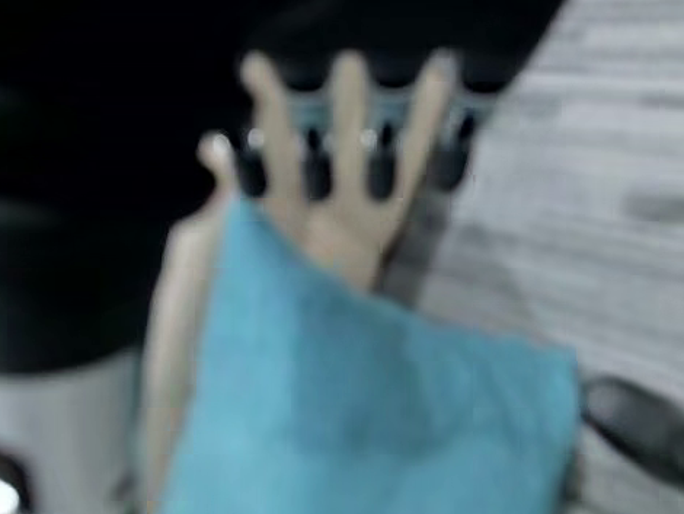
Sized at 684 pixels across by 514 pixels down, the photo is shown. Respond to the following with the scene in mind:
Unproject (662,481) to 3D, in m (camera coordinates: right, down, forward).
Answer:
(0.327, 0.229, 0.454)

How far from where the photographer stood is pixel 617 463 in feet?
1.581

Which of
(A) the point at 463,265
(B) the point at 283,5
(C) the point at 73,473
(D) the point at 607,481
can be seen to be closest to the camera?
(B) the point at 283,5

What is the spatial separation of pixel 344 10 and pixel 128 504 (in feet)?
0.463

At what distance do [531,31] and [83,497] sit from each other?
123 mm

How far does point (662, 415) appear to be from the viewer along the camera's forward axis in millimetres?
453

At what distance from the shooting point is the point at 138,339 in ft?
0.288

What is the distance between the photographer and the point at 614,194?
57.0 cm

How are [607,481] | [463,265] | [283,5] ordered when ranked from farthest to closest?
[463,265] > [607,481] > [283,5]

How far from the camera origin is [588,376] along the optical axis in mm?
518

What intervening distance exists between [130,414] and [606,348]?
0.543 metres

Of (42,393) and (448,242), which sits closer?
(42,393)

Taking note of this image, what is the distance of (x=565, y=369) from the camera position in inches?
20.25

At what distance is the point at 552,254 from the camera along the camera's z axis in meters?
0.583

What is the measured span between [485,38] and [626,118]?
2.128 ft

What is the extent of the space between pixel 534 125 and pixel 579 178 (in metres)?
0.110

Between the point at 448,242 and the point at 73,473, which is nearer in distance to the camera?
the point at 73,473

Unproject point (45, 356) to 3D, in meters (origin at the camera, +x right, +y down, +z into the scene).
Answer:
(-0.049, 0.016, 0.078)

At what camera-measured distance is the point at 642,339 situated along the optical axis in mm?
505

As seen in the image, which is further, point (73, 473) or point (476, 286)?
point (476, 286)

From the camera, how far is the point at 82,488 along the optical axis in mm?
97

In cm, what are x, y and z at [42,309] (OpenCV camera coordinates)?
(-4.7, 0.8, 7.3)

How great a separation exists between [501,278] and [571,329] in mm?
107
